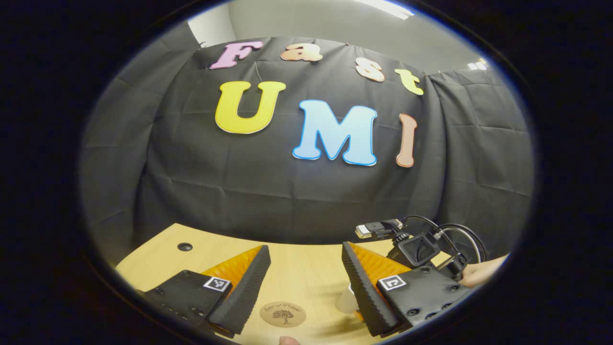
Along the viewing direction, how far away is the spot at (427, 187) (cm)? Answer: 78.8
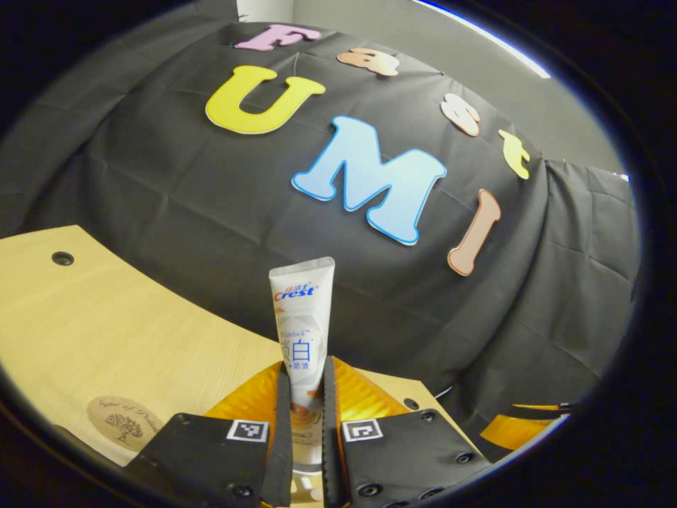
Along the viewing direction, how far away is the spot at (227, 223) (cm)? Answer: 56.5
